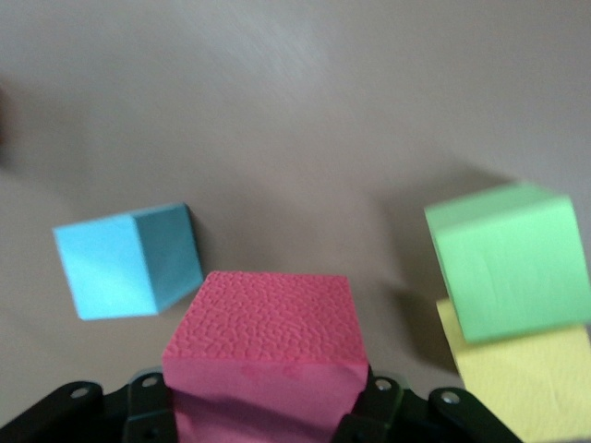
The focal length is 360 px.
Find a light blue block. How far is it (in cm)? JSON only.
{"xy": [124, 263], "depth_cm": 21.3}
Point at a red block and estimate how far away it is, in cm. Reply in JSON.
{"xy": [264, 346], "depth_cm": 10.8}
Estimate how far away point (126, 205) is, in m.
0.272
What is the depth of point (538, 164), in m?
0.211
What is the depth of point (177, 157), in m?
0.255
